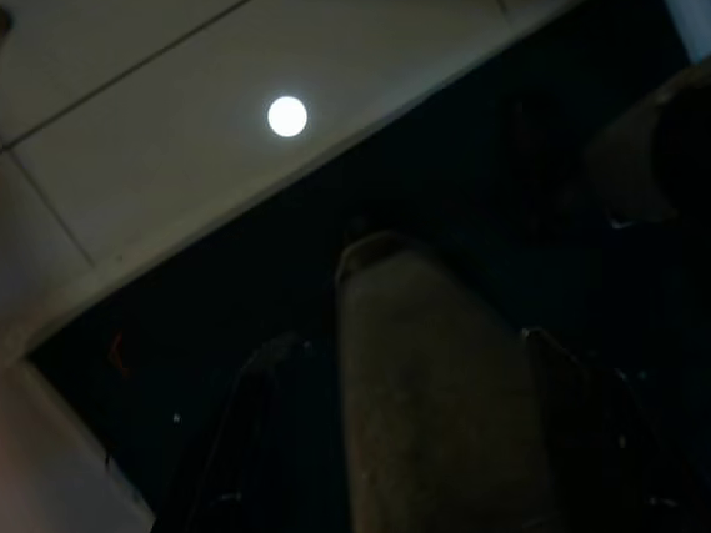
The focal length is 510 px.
**distance camera point (416, 190)
No need to be exact.**
Around 25 inches

**I want to know how far point (165, 34) is from point (18, 130). No need to be exact.**
Around 8 inches

**Which has the larger depth value, point (73, 131) or point (631, 210)?**
Point (73, 131)

**What's the camera's distance to point (164, 33)? No need to be exact.**
Around 23 inches

**depth from camera for point (165, 34)
No need to be exact.**
Around 23 inches

